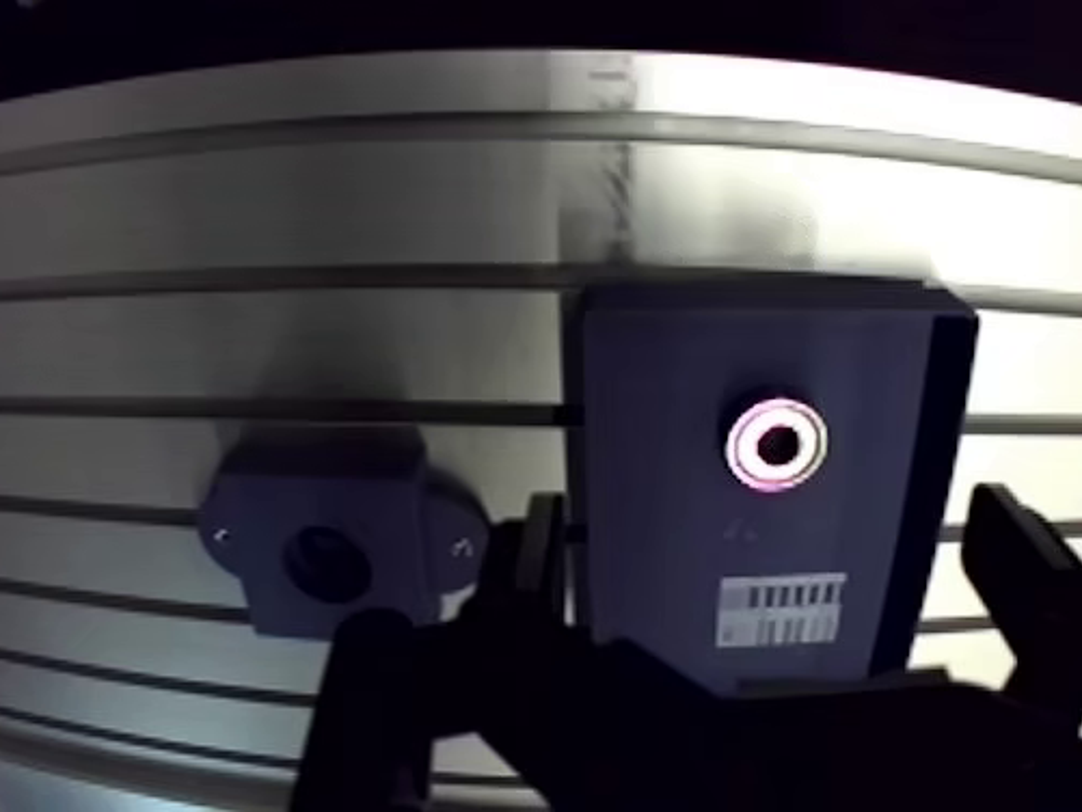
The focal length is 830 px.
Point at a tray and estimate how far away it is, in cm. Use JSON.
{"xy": [653, 432], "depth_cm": 28.6}
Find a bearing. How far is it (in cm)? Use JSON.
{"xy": [776, 443], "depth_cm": 28.5}
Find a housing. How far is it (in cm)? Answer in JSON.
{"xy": [329, 551], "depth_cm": 29.0}
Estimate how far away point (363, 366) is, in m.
0.278
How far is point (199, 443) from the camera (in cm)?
29.0
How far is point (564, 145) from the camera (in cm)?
24.8
